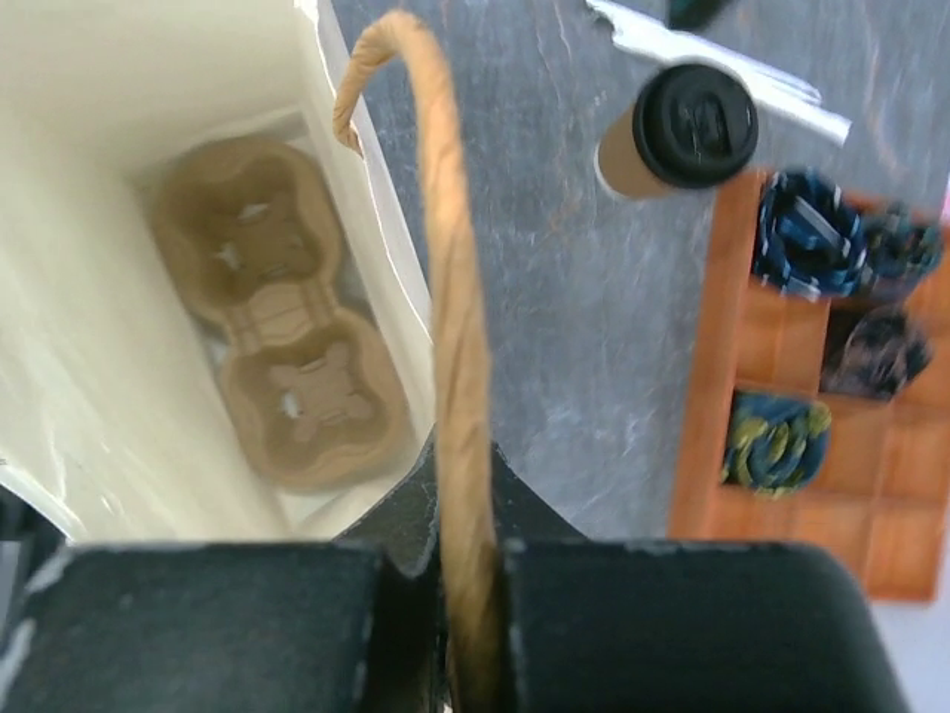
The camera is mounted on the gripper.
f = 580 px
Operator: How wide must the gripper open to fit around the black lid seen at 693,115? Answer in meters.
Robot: approximately 0.083m
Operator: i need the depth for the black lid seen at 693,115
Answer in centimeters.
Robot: approximately 37.5cm
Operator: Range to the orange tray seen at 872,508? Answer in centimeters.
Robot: approximately 50.6cm
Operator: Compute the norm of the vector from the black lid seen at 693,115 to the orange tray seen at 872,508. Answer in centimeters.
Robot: approximately 38.1cm
